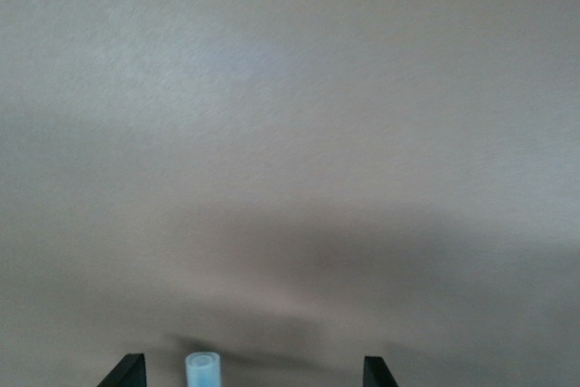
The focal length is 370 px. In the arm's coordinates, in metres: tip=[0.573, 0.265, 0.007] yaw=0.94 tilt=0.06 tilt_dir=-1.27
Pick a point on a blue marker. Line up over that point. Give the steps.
Blue marker: pixel (203, 367)
Spot straight below the gripper: (260, 353)
Gap right in the image ≈ -0.027 m
Gap up in the image ≈ -0.006 m
Image right, in the arm's axes = (cos(yaw), sin(yaw)) = (cos(0.94), sin(0.94)) = (0.590, 0.808)
Image up, in the arm's axes = (-sin(yaw), cos(yaw)) = (-0.808, 0.590)
Move = gap right · image right + gap up · image up = -0.027 · (0.590, 0.808) + (-0.006) · (-0.808, 0.590) = (-0.011, -0.025) m
Target = tip + move = (0.573, 0.265) + (-0.011, -0.025) = (0.562, 0.240) m
Distance to move = √((-0.011)² + (-0.025)²) = 0.027 m
Lined up to begin with (within 0.02 m)? 0.027 ≥ 0.02, so no
